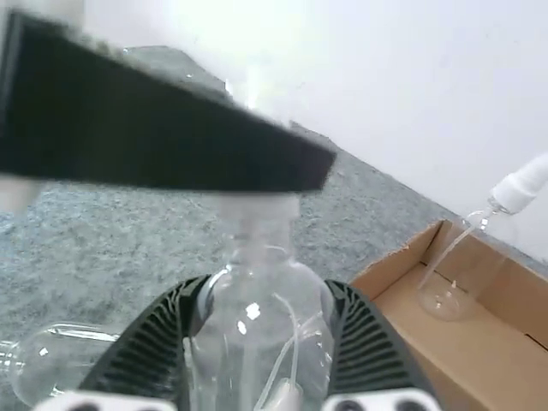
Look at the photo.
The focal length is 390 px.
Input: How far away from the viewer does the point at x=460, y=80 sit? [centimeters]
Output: 42.5 cm or so.
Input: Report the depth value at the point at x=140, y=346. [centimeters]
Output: Roughly 8.5 cm.
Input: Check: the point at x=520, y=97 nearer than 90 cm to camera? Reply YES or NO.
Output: YES.
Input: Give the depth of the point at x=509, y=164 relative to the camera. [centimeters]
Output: About 42.2 cm from the camera.
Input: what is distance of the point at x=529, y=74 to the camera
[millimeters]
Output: It's 384 mm away.
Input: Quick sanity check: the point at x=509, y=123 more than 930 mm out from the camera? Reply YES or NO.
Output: NO.
